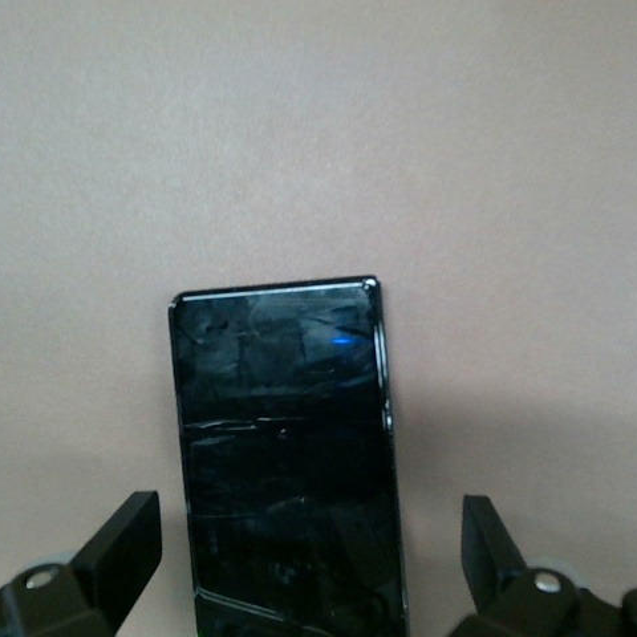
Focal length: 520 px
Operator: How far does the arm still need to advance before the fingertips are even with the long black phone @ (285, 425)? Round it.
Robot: 1 cm
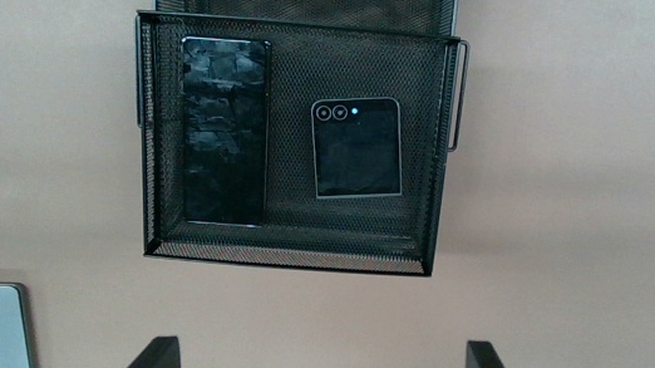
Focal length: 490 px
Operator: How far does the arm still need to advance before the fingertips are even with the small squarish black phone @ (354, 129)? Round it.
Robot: 33 cm
